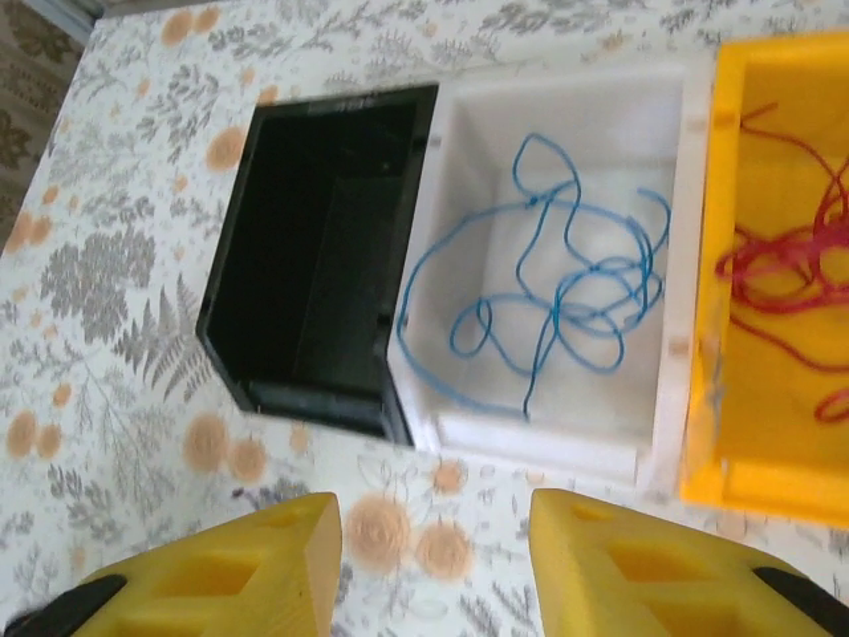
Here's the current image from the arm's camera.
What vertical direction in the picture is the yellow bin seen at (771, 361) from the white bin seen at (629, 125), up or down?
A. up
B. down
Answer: B. down
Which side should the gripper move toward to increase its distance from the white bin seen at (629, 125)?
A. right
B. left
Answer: B. left
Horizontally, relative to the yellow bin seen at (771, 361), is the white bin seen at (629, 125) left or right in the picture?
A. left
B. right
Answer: A. left
